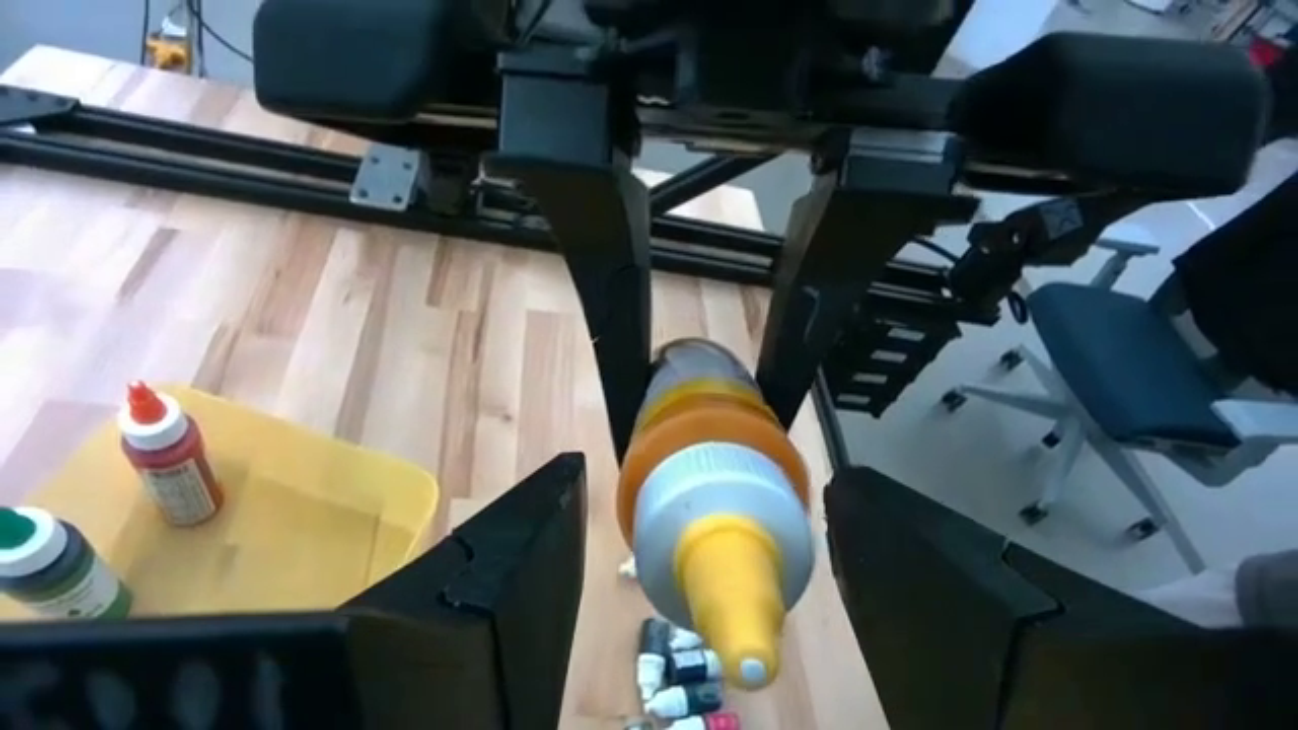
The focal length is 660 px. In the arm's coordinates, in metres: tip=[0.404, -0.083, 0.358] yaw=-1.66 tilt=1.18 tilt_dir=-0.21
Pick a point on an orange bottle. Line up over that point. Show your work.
Orange bottle: pixel (708, 497)
Where the gripper would land: (715, 485)
Gap right in the image ≈ -0.005 m
Gap up in the image ≈ -0.010 m
Image right, in the arm's axes = (cos(yaw), sin(yaw)) = (cos(-1.66), sin(-1.66)) = (-0.089, -0.996)
Image up, in the arm's axes = (-sin(yaw), cos(yaw)) = (0.996, -0.089)
Move = gap right × image right + gap up × image up = -0.005 × (-0.089, -0.996) + (-0.010) × (0.996, -0.089) = (-0.010, 0.006) m
Goal = tip + move = (0.404, -0.083) + (-0.010, 0.006) = (0.394, -0.077) m
Length of the move = √((-0.010)² + 0.006²) = 0.012 m
Lined up before the move (within 0.02 m)? 0.012 < 0.02, so yes
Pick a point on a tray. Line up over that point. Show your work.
Tray: pixel (305, 505)
Where the gripper would land: (715, 485)
Gap right in the image ≈ -0.155 m
Gap up in the image ≈ 0.184 m (as if seen from straight overhead; perspective puts the point's pixel below the landing spot)
Image right, in the arm's axes = (cos(yaw), sin(yaw)) = (cos(-1.66), sin(-1.66)) = (-0.089, -0.996)
Image up, in the arm's axes = (-sin(yaw), cos(yaw)) = (0.996, -0.089)
Move = gap right × image right + gap up × image up = -0.155 × (-0.089, -0.996) + 0.184 × (0.996, -0.089) = (0.197, 0.138) m
Goal = tip + move = (0.404, -0.083) + (0.197, 0.138) = (0.601, 0.055) m
Length of the move = √(0.197² + 0.138²) = 0.241 m
Lined up before the move (within 0.02 m)? 0.241 ≥ 0.02, so no
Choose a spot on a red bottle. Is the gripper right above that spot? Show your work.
Red bottle: pixel (167, 455)
Where the gripper would land: (715, 485)
Gap right in the image ≈ -0.210 m
Gap up in the image ≈ 0.156 m
Image right, in the arm's axes = (cos(yaw), sin(yaw)) = (cos(-1.66), sin(-1.66)) = (-0.089, -0.996)
Image up, in the arm's axes = (-sin(yaw), cos(yaw)) = (0.996, -0.089)
Move = gap right × image right + gap up × image up = -0.210 × (-0.089, -0.996) + 0.156 × (0.996, -0.089) = (0.174, 0.195) m
Goal = tip + move = (0.404, -0.083) + (0.174, 0.195) = (0.578, 0.112) m
Length of the move = √(0.174² + 0.195²) = 0.261 m
Lined up (within 0.02 m)? 0.261 ≥ 0.02, so no
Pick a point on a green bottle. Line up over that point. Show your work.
Green bottle: pixel (53, 568)
Where the gripper would land: (715, 485)
Gap right in the image ≈ -0.225 m
Gap up in the image ≈ 0.088 m (as if seen from straight overhead; perspective puts the point's pixel below the landing spot)
Image right, in the arm's axes = (cos(yaw), sin(yaw)) = (cos(-1.66), sin(-1.66)) = (-0.089, -0.996)
Image up, in the arm's axes = (-sin(yaw), cos(yaw)) = (0.996, -0.089)
Move = gap right × image right + gap up × image up = -0.225 × (-0.089, -0.996) + 0.088 × (0.996, -0.089) = (0.108, 0.216) m
Goal = tip + move = (0.404, -0.083) + (0.108, 0.216) = (0.512, 0.133) m
Length of the move = √(0.108² + 0.216²) = 0.241 m
Lined up before the move (within 0.02 m)? 0.241 ≥ 0.02, so no
